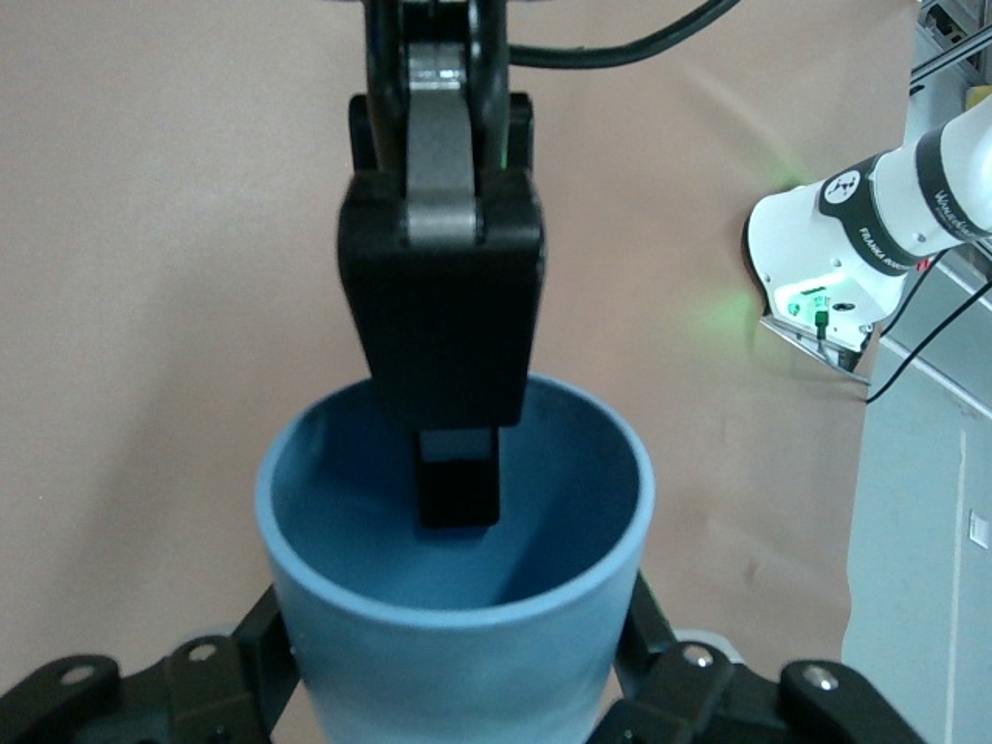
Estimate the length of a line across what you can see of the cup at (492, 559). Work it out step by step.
Physical size ≈ 6.0 cm
Endpoints: (270, 559), (639, 559)
Size in pixels = 639 - 270 = 369 px
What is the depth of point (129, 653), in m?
0.373
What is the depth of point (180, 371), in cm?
41.3
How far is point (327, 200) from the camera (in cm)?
48.3
